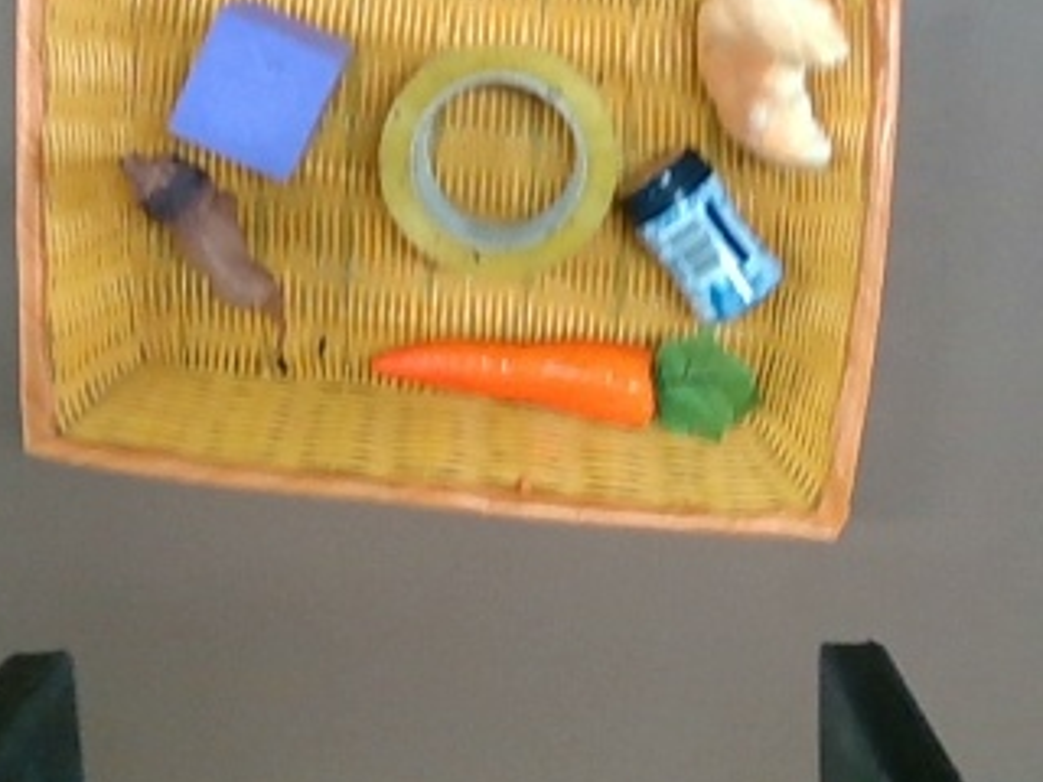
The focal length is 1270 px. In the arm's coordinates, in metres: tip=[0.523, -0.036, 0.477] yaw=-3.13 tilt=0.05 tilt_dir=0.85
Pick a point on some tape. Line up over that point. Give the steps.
Tape: at (503, 249)
Where the gripper would land: (537, 180)
Gap right in the picture ≈ -0.016 m
Gap up in the picture ≈ -0.028 m
Picture right, in the arm's axes = (cos(yaw), sin(yaw)) = (cos(-3.13), sin(-3.13)) = (-1.000, -0.012)
Picture up, in the arm's axes = (-sin(yaw), cos(yaw)) = (0.012, -1.000)
Move = gap right * picture right + gap up * picture up = -0.016 * (-1.000, -0.012) + (-0.028) * (0.012, -1.000) = (0.016, 0.028) m
Target = tip + move = (0.523, -0.036) + (0.016, 0.028) = (0.539, -0.008) m
Length of the move = sqrt(0.016^2 + 0.028^2) = 0.032 m
Already lined up (within 0.02 m)? 0.032 >= 0.02, so no
